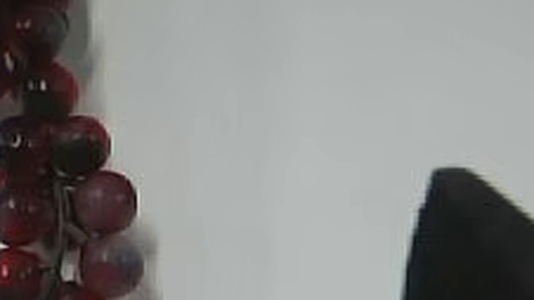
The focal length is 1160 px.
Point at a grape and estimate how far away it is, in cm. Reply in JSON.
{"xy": [107, 194], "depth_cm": 36.1}
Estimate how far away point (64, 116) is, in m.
0.382
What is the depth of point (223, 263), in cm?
37.6
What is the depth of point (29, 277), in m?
0.354
